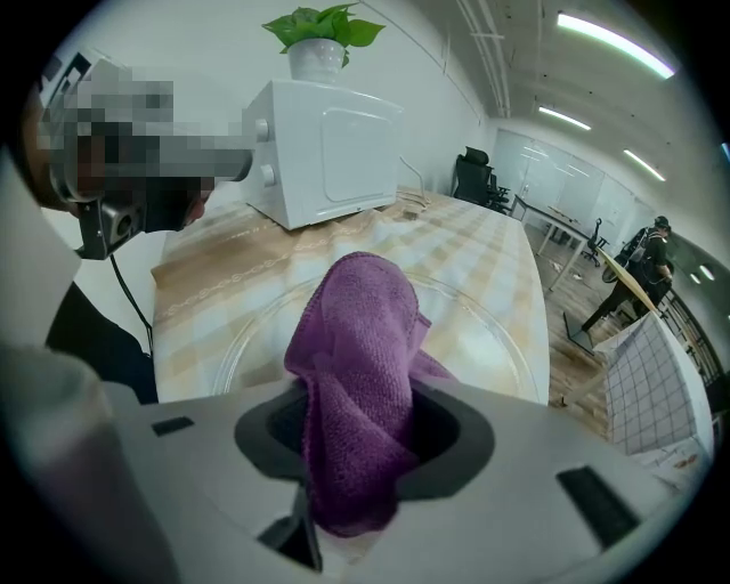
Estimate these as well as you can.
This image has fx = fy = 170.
1. Could you figure out which of the purple cloth located at x=355, y=365 and pixel x=219, y=294 is farther away?
pixel x=219, y=294
2. For this image, determine the depth of pixel x=400, y=306. (Unit: millimetres) Roughly is fine. Write numbers in words.
ninety-one millimetres
3. How far is pixel x=262, y=323 from where the picture was taken in millimetres? Roughly is fine. Write numbers in words.
one hundred fifty-two millimetres
4. what is distance between the purple cloth located at x=355, y=365 and pixel x=258, y=335
(Unit: millimetres) Roughly is fine. Write numbers in words.
one hundred seventeen millimetres
5. What's the camera-distance offset of pixel x=258, y=335 beyond pixel x=370, y=319 in millimetres? Roughly is fine. Write numbers in words.
sixty-one millimetres
